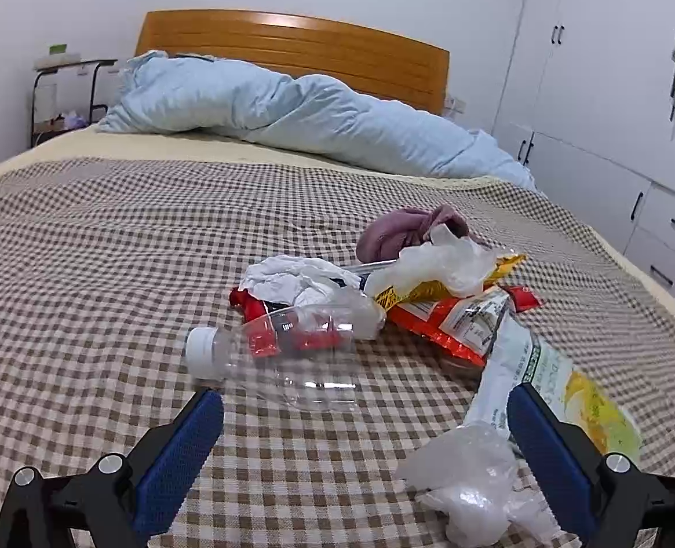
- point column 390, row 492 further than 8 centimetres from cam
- Yes.
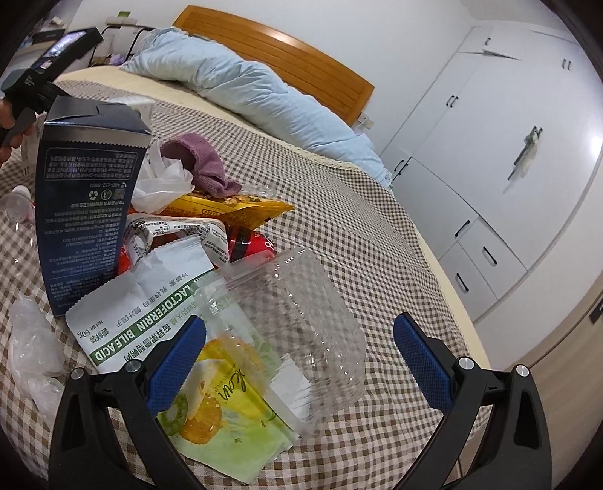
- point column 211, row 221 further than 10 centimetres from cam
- Yes.
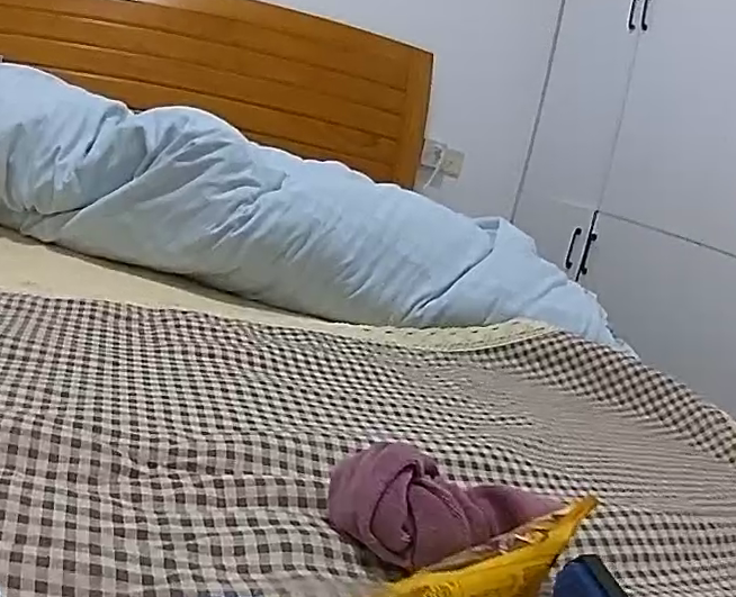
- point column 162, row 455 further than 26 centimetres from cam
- Yes.
